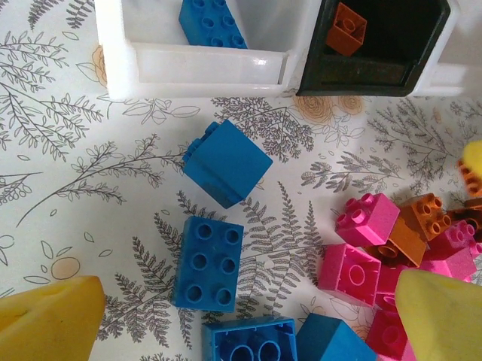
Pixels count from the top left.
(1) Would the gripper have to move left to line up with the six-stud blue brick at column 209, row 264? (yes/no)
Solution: Yes
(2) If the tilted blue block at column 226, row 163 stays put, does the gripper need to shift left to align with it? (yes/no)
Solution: Yes
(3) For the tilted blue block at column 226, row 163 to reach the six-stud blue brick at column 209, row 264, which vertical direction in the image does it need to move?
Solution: Down
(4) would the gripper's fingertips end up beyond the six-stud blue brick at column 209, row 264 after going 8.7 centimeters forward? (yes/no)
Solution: Yes
